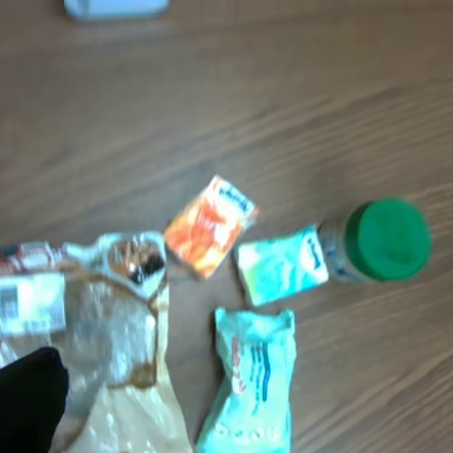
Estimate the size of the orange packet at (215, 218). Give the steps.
Physical size ≈ 7.4 cm
Endpoints: (181, 260), (238, 191)
Size in the image = √((238 - 181)² + (260 - 191)²) = 89 px
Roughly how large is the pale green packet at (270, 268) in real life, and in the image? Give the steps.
Physical size ≈ 7.4 cm
Endpoints: (240, 277), (321, 255)
Size in the image = √((321 - 240)² + (277 - 255)²) = 84 px
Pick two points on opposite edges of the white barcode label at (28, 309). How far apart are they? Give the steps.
Physical size ≈ 4.1 cm
Endpoints: (26, 274), (30, 332)
Size in the image = √((30 - 26)² + (332 - 274)²) = 58 px
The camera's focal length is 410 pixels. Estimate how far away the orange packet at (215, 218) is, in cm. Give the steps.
Distance from the camera = focal length × physical size / size in the image = 410 × 7.4 / 89 = 34.1 cm
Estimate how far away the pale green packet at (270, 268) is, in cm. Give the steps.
Distance from the camera = focal length × physical size / size in the image = 410 × 7.4 / 84 = 36.1 cm
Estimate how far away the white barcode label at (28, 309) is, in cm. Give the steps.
Distance from the camera = focal length × physical size / size in the image = 410 × 4.1 / 58 = 29.0 cm
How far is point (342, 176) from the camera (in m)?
0.409
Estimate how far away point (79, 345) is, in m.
0.292
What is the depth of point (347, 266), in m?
0.335
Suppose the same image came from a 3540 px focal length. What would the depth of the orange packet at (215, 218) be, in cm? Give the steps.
Distance from the camera = focal length × physical size / size in the image = 3540 × 7.4 / 89 = 294.3 cm
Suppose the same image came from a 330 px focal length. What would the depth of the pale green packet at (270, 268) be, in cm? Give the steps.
Distance from the camera = focal length × physical size / size in the image = 330 × 7.4 / 84 = 29.1 cm
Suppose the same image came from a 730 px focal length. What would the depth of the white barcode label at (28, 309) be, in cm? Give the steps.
Distance from the camera = focal length × physical size / size in the image = 730 × 4.1 / 58 = 51.6 cm
